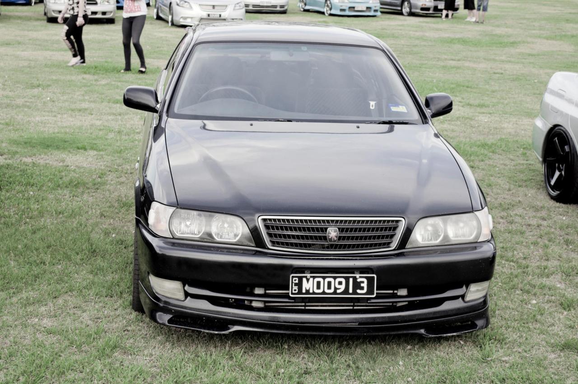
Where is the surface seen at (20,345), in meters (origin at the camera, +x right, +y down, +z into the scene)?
(-1.28, 0.73, 3.36)

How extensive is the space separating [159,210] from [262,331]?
2.45ft

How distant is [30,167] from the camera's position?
650 cm

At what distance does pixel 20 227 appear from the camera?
500 centimetres

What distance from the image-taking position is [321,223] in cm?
321

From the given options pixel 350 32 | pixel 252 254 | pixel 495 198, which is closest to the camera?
pixel 252 254

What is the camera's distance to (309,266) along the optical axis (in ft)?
10.3

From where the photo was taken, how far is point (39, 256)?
4480 millimetres

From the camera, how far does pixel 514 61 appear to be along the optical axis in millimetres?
17094

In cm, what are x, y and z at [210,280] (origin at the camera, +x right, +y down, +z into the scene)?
(-36, 40, 319)

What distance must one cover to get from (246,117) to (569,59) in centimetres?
1554

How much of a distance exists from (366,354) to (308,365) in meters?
0.31

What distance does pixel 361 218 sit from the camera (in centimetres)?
323

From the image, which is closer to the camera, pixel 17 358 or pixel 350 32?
pixel 17 358

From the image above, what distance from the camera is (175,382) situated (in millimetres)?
3117

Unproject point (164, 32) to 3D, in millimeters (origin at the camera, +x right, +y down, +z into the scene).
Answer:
(-3489, -4464, 19812)

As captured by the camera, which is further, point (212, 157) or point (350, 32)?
point (350, 32)

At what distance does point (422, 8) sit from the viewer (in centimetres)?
2762

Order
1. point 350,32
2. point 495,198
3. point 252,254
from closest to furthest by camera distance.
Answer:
point 252,254, point 350,32, point 495,198

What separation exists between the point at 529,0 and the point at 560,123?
35.3 metres

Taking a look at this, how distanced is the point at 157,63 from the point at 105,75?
185 cm

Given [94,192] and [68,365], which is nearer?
[68,365]

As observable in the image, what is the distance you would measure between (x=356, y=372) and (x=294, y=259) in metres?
0.62
